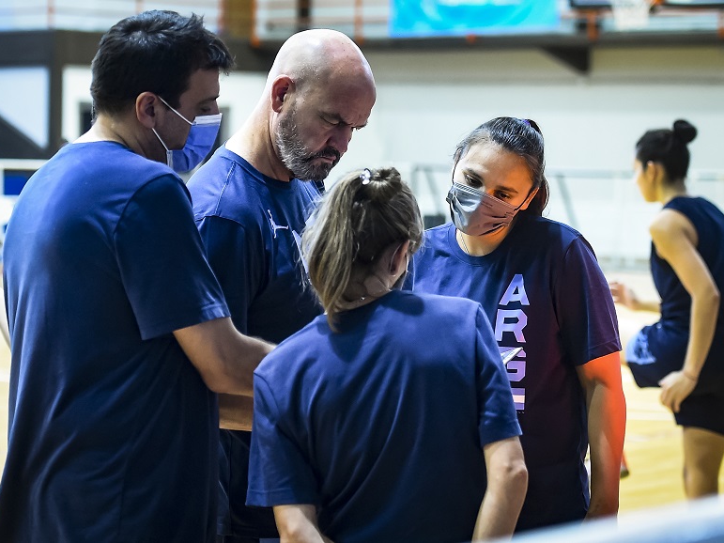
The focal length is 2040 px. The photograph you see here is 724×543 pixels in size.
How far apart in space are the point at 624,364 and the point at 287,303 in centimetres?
394

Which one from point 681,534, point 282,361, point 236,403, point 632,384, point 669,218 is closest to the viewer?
point 681,534

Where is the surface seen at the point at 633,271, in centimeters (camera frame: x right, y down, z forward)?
(338, -1, 2543)

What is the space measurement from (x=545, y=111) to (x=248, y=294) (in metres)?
24.6

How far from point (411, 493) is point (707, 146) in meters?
23.3

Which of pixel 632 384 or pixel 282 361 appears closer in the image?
pixel 282 361

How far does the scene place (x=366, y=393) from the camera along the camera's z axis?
10.5ft

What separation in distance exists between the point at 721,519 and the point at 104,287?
2.21 m

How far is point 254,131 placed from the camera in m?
4.56

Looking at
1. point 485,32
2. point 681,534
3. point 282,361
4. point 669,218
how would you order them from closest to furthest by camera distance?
point 681,534
point 282,361
point 669,218
point 485,32

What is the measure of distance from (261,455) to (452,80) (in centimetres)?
2673

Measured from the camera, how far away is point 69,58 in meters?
27.3

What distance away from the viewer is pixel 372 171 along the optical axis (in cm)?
338

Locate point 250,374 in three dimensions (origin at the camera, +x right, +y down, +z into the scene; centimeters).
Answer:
(-19, 18, 355)

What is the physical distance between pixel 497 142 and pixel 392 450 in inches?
50.0

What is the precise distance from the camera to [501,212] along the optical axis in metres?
4.29

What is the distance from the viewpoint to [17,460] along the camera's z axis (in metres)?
3.59

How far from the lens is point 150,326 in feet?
11.1

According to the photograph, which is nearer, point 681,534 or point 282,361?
point 681,534

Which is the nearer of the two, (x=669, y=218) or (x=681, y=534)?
(x=681, y=534)

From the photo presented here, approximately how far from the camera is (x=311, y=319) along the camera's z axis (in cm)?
434

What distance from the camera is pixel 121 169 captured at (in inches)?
135

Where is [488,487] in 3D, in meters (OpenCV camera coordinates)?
(0.20, 0.34, 3.25)
